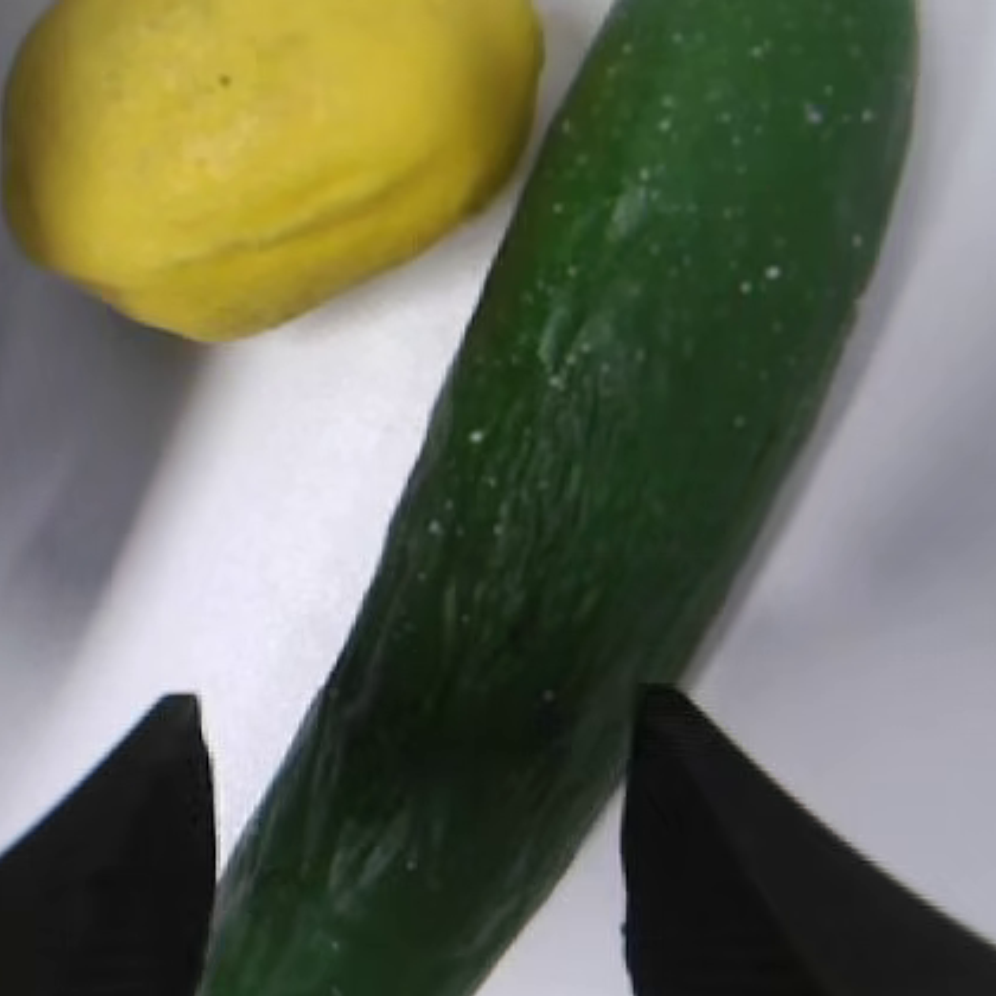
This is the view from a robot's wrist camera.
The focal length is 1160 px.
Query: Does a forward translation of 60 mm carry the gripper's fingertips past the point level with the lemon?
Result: yep
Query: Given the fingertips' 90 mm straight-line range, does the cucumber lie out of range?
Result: nope
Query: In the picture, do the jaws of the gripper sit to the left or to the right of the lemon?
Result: right
